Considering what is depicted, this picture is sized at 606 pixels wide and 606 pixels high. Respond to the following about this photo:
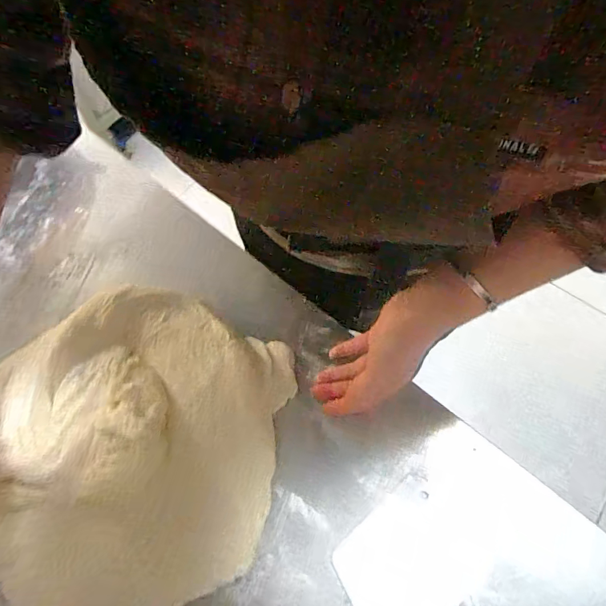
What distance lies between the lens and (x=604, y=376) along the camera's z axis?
131.7 centimetres

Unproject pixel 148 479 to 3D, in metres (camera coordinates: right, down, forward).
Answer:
(-0.126, 0.143, 0.353)

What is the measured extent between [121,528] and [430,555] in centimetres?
26.0

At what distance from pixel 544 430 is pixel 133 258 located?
1.356m

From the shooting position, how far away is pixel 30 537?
0.356 metres

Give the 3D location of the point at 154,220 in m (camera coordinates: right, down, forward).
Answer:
(-0.207, -0.116, 0.590)

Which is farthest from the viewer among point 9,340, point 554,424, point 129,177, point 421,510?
point 554,424

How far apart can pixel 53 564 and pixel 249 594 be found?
0.527 feet

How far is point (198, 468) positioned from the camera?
0.376 m

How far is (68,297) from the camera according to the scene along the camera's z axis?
1.708ft

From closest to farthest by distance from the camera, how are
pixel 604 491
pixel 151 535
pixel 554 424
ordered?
pixel 151 535 → pixel 604 491 → pixel 554 424

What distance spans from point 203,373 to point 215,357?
1.9 centimetres

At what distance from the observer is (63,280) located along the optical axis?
0.531m

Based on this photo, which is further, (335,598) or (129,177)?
(129,177)

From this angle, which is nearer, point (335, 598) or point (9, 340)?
point (335, 598)

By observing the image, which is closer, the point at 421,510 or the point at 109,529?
the point at 109,529

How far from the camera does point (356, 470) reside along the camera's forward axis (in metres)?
0.407

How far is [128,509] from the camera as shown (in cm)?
34.6

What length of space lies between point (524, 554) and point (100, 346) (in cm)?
42.4

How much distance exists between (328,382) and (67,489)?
0.242 metres

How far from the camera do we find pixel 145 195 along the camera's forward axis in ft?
1.932

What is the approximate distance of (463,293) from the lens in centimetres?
33.7

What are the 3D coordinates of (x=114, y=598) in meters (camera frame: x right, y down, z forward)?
(-0.148, 0.232, 0.345)
